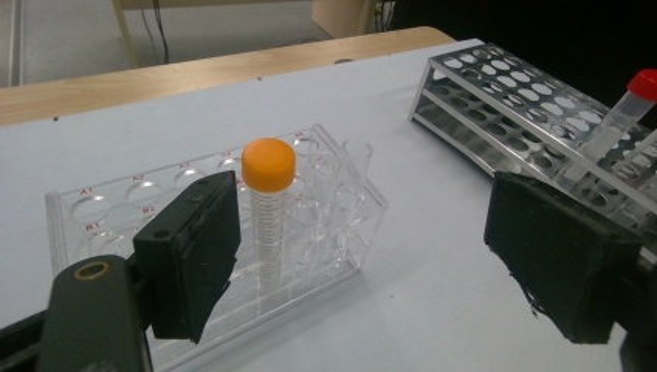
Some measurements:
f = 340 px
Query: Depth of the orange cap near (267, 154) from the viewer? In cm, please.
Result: Around 12.9 centimetres
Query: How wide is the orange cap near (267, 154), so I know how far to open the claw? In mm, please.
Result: Around 20 millimetres
